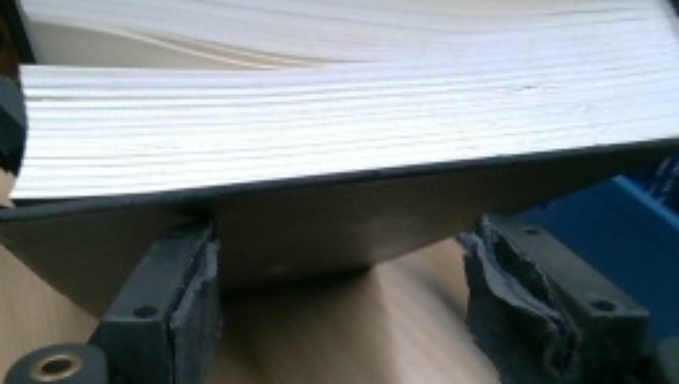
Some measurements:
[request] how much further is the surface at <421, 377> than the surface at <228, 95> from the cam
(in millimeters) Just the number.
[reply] 145
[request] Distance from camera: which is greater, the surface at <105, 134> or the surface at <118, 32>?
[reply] surface at <118, 32>
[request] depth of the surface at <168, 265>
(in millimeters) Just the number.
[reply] 80
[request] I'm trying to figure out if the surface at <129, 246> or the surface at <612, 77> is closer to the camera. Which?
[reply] surface at <129, 246>
